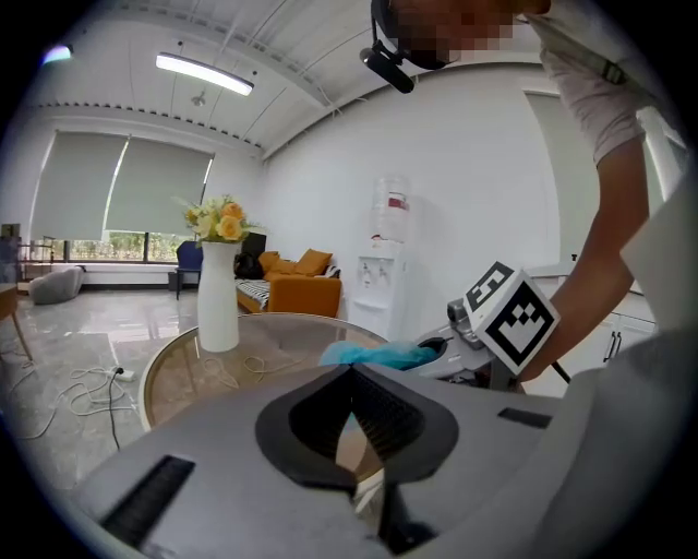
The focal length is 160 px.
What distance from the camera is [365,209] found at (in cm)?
145.3

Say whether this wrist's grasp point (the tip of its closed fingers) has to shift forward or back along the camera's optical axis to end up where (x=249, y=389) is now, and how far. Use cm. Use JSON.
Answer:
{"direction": "back", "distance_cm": 4.4}

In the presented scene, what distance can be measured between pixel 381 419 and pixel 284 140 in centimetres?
363.0

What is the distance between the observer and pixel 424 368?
146 millimetres

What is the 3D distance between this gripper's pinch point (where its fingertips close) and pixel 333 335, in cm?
45.6

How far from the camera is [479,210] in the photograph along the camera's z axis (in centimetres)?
89.5

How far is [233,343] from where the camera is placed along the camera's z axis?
33.2cm

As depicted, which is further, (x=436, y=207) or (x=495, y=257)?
(x=436, y=207)

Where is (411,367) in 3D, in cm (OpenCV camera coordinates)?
(6.8, 9.8, 16.1)

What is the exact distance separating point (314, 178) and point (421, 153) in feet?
4.471

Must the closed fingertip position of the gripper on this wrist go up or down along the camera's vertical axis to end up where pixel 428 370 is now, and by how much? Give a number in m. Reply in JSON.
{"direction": "down", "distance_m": 0.038}

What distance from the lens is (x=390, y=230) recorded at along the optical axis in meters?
1.050

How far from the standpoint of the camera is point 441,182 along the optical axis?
1.042 m

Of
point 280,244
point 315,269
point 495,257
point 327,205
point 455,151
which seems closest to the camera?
point 495,257

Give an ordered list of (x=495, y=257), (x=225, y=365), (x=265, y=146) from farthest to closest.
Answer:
1. (x=265, y=146)
2. (x=495, y=257)
3. (x=225, y=365)

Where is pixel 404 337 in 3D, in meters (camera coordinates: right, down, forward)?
(0.422, 0.469, 1.208)

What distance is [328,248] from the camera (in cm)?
172.6

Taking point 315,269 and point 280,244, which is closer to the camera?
point 315,269

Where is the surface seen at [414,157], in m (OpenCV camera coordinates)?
(0.549, -1.016, 1.156)

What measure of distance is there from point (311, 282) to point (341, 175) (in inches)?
48.73

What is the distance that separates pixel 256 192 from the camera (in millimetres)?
3045

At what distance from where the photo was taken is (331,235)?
1712 mm

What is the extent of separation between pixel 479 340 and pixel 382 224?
1.026m

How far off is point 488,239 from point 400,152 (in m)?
1.047

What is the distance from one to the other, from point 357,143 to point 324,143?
2.114 ft

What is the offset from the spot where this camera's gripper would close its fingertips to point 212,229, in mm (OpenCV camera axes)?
(-270, -145, 143)

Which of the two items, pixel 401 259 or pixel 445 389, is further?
pixel 401 259
